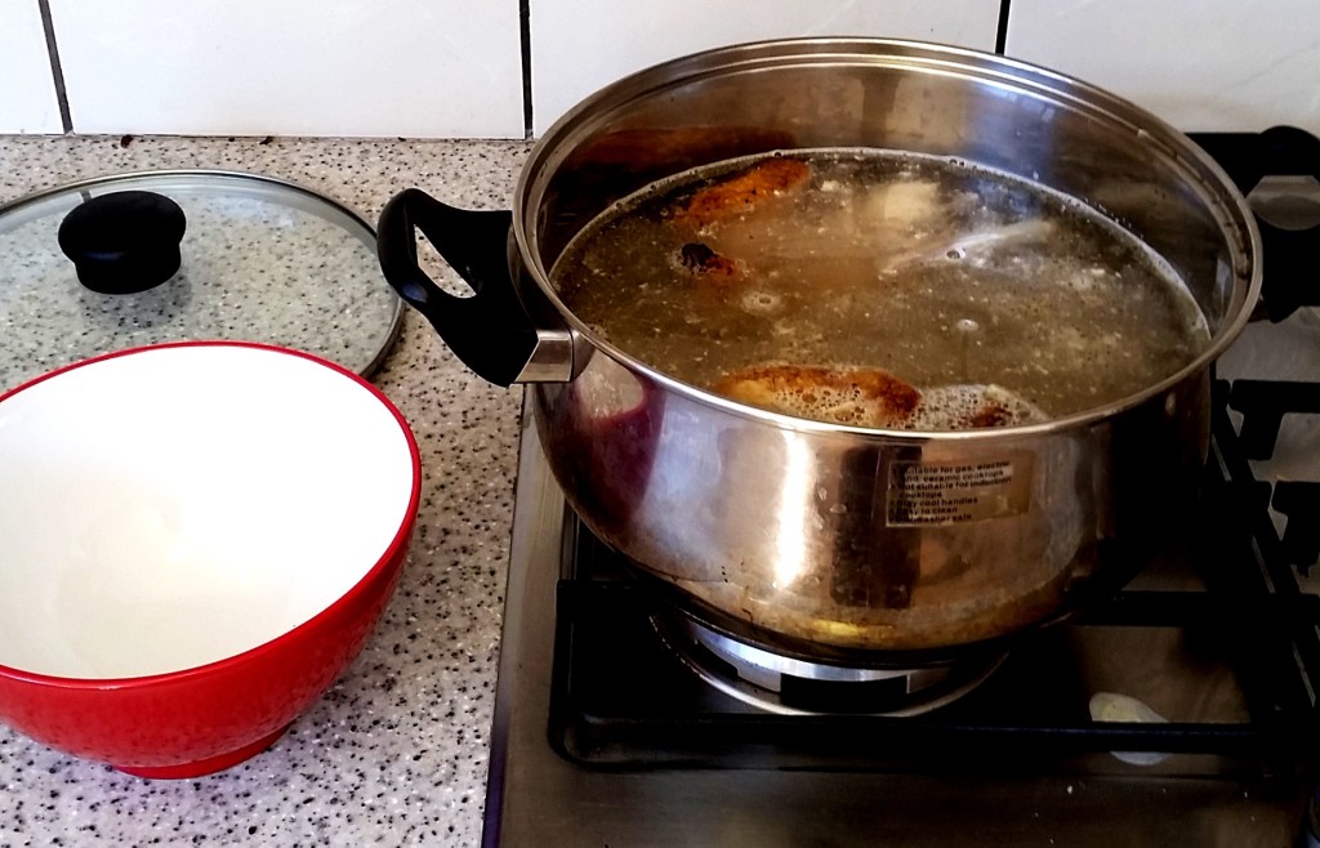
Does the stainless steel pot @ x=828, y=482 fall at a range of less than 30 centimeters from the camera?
no
